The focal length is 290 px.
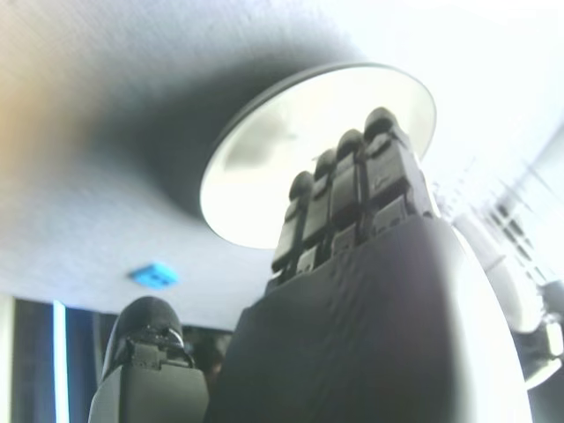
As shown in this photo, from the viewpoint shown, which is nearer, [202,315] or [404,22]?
[404,22]

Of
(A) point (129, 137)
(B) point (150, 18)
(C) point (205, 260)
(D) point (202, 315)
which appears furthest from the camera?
(D) point (202, 315)

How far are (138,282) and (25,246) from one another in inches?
4.44

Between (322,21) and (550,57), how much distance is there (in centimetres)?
23.2

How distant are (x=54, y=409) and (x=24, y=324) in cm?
13.6

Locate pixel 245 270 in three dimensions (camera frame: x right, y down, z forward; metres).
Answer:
(-0.074, 0.061, 0.382)

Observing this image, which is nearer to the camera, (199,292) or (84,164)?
(84,164)

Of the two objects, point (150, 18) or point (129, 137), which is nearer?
point (150, 18)

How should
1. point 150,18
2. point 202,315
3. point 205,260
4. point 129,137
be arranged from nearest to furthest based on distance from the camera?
point 150,18 → point 129,137 → point 205,260 → point 202,315

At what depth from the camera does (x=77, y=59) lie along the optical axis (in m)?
0.123

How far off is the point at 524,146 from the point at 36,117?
49.2cm

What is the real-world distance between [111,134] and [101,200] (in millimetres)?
57

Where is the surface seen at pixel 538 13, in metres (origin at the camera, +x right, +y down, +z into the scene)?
(0.171, -0.153, 0.202)

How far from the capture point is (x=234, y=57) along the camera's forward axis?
0.488ft

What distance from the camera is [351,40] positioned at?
165 mm

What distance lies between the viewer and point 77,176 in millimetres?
171

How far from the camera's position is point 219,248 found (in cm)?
30.5

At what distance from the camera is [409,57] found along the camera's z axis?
0.627ft

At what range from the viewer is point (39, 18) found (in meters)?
0.106

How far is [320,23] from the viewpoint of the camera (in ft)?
0.494

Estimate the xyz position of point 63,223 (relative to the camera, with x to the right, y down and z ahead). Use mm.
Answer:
(-164, -1, 197)

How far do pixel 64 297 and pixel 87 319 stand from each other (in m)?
0.332

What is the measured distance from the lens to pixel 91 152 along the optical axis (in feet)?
0.532
